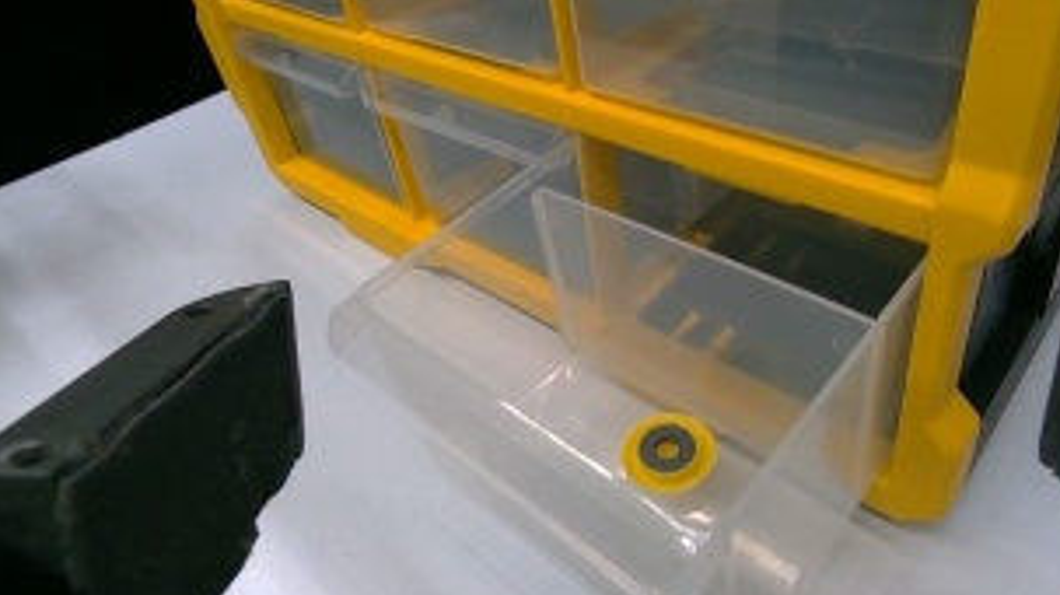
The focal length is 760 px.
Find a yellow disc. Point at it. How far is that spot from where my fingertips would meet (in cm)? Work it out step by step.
Where the fingertips would meet: at (653, 292), depth: about 11.2 cm
Yellow disc: at (669, 456), depth: about 23.9 cm
Ahead = object depth - fingertip depth = 23.9 - 11.2 = 12.7 cm
Right of the fingertips: about 1.5 cm
Down from the fingertips: about 5.9 cm
Straight-line distance = sqrt(ahead^2 + right^2 + down^2) = sqrt(12.7^2 + 1.5^2 + 5.9^2) = 14.1 cm
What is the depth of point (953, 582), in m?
0.223
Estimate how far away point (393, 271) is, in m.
0.208
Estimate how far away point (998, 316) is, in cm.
22.7
